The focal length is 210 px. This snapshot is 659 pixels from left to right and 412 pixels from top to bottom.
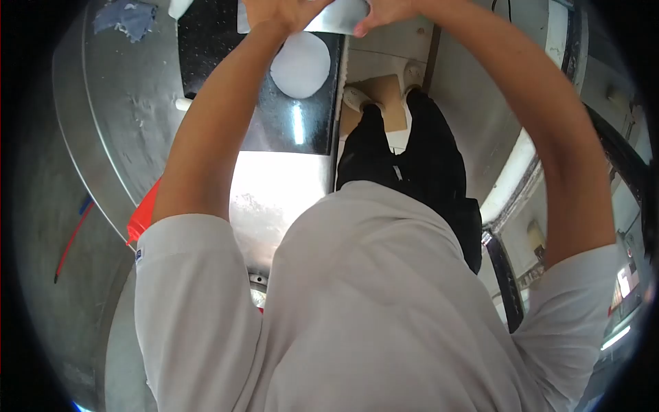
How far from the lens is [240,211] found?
574 mm

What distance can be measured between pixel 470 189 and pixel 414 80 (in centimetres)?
74.3

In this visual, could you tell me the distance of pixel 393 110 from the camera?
1155mm

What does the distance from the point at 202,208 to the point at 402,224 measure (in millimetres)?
281

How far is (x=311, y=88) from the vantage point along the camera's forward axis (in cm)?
31.2

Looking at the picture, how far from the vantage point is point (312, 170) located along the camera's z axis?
648 millimetres

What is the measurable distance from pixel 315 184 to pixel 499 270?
642mm

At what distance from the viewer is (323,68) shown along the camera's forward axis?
0.285 m

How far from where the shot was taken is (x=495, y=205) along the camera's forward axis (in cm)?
50.8

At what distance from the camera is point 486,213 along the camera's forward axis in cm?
52.7

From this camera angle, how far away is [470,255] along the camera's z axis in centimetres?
34.3

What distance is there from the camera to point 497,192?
0.483 meters

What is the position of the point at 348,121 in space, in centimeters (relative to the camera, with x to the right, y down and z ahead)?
(7.9, -61.2, 133.7)

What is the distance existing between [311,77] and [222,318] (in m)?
0.349

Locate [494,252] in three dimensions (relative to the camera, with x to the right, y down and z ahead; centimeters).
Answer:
(51.4, 13.3, 53.4)

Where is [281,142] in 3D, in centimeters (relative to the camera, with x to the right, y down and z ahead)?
(-10.8, -13.4, 38.4)

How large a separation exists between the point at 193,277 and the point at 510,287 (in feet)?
2.320
